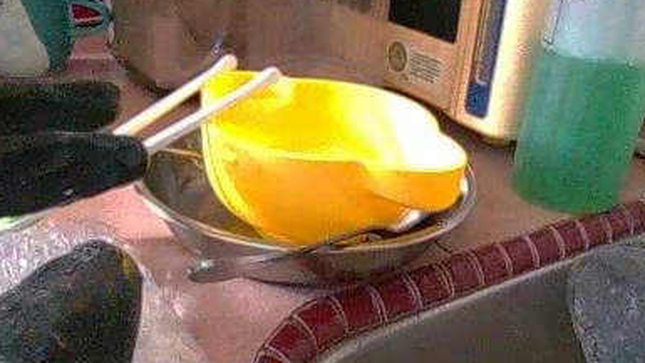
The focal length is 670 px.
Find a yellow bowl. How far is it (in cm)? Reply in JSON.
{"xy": [314, 159], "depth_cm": 26.1}
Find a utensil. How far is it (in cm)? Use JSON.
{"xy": [210, 270], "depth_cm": 28.8}
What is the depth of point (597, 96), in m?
0.332
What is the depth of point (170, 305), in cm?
25.5
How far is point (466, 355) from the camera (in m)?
0.325
